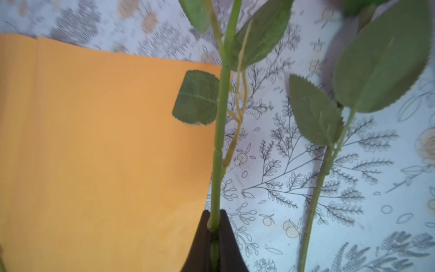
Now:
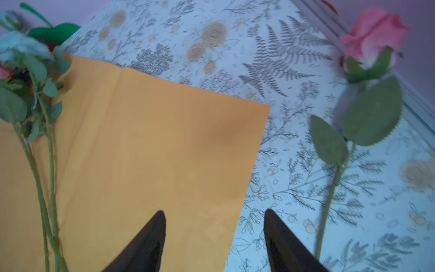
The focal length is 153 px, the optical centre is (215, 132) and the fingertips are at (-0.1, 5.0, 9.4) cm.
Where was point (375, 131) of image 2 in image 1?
[384, 88]
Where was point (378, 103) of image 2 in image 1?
[391, 41]
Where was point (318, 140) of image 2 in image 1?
[300, 111]
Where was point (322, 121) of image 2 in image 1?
[305, 82]
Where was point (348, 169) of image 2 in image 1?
[343, 147]
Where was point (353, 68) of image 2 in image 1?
out of view
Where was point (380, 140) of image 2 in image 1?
[393, 101]
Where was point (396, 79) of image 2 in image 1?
out of view
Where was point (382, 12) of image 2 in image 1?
out of view
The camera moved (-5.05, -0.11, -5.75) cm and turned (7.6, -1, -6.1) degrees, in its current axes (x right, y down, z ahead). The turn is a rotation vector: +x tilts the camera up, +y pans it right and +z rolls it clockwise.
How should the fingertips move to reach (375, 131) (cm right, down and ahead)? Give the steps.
In image 1: (384, 88)
Lens distortion: small
With the camera's turn undone = (384, 88) rotated by (-7.6, 1, 6.1) degrees = (389, 127)
Shift in x = 389 - 375 = 14 px
Pixels from centre = 389 - 215 = 174 px
Depth = (focal length × move right - pixels from centre × move ahead) / shift = (153 × (-5.05) - 174 × (-5.75)) / 14 = (-772.65 - (-1000.5)) / 14 = 227.85 / 14 = 16.3 cm
Right of the camera = (x - centre x) × depth / focal length = (375 - 215) × 16.3 / 153 = 17.0 cm
Down from the camera = (y - centre y) × depth / focal length = (131 - 132) × 16.3 / 153 = -0.1 cm
Offset = (right, down, depth) - fingertips = (17.0, -0.1, 16.3) - (-0.1, 5.0, 9.4) = (17.1, -5.1, 6.9) cm
Between the fingers? no
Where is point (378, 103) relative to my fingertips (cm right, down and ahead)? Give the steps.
In image 1: (391, 41)
Lens distortion: small, but non-square pixels can throw off triangulation
Estimated depth ≈ 16.0 cm
Right of the camera ≈ 17.2 cm
Down from the camera ≈ -2.9 cm
Offset = (right, down, depth) - fingertips = (17.2, -2.9, 16.0) - (-0.1, 5.0, 9.4) = (17.3, -7.9, 6.6) cm
Between the fingers? no
